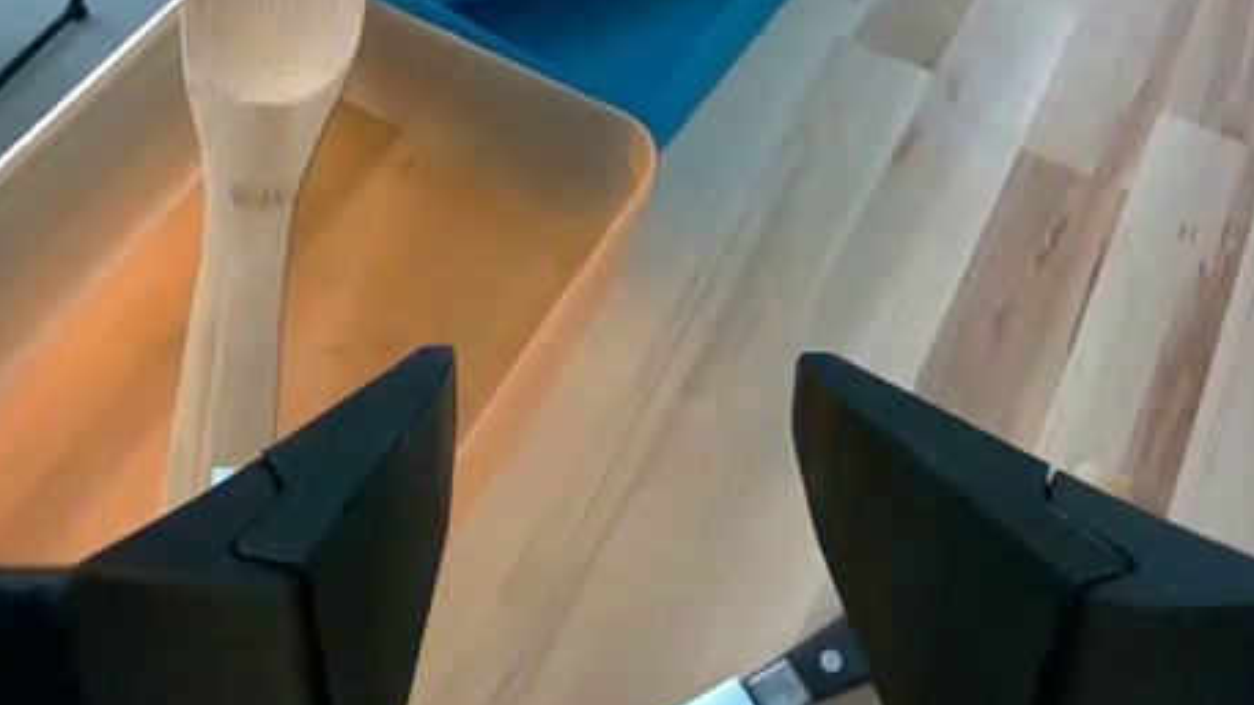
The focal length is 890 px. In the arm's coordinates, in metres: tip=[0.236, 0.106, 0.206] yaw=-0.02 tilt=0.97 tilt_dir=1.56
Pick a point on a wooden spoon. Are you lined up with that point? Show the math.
Wooden spoon: pixel (253, 163)
Going straight down, the gripper lands at: (586, 697)
Offset right in the image ≈ -0.110 m
Offset up in the image ≈ 0.150 m
Image right, in the arm's axes = (cos(yaw), sin(yaw)) = (cos(-0.02), sin(-0.02)) = (1.000, -0.020)
Image up, in the arm's axes = (-sin(yaw), cos(yaw)) = (0.020, 1.000)
Move = offset right × image right + offset up × image up = -0.110 × (1.000, -0.020) + 0.150 × (0.020, 1.000) = (-0.107, 0.152) m
Goal = tip + move = (0.236, 0.106) + (-0.107, 0.152) = (0.129, 0.258) m
Length of the move = √((-0.107)² + 0.152²) = 0.186 m
Lined up (within 0.02 m)? 0.186 ≥ 0.02, so no
